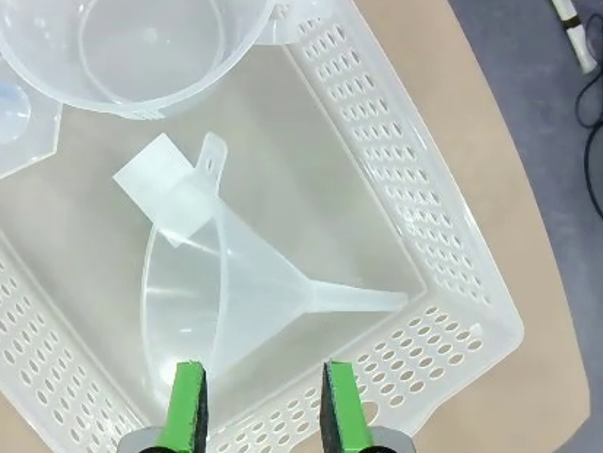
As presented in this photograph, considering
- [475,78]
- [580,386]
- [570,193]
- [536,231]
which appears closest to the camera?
[475,78]

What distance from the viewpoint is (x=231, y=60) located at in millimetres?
159

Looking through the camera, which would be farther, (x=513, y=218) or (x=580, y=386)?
(x=580, y=386)

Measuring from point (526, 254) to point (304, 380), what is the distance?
160 millimetres

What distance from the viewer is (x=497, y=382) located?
330 millimetres

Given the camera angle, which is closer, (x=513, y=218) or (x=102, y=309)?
(x=102, y=309)

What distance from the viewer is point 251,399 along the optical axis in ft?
0.971

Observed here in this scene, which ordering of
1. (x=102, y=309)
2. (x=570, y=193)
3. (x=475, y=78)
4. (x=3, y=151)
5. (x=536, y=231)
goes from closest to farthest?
(x=3, y=151) → (x=102, y=309) → (x=475, y=78) → (x=536, y=231) → (x=570, y=193)

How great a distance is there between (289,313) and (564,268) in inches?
48.64

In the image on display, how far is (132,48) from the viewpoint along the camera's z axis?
0.252m

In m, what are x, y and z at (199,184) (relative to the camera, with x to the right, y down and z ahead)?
(-0.053, -0.022, 0.270)

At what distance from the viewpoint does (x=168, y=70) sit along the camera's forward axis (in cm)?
25.8

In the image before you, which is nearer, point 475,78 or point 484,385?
point 475,78

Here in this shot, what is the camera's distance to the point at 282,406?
0.968 feet

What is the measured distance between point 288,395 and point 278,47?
0.195 m

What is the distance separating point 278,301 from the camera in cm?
28.9

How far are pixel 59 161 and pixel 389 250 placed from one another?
0.186 m

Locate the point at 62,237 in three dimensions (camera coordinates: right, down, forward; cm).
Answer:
(-12.5, 0.5, 25.9)

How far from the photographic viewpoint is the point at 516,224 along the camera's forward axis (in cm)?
31.3

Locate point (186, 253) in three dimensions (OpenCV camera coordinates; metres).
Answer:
(-0.061, 0.014, 0.275)

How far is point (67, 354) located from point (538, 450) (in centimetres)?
33.6

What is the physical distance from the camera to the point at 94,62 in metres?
0.249

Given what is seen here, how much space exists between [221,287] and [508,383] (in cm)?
20.5
